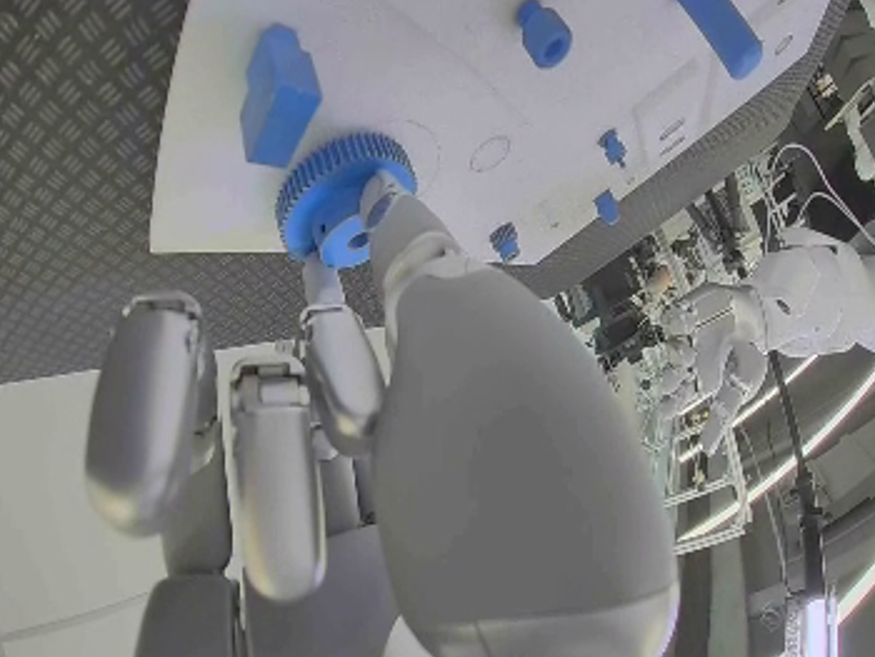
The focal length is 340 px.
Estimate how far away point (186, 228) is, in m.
0.12
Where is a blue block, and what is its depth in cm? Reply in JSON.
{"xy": [281, 96], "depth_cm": 6.4}
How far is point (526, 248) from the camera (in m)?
0.34
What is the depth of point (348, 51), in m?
0.09
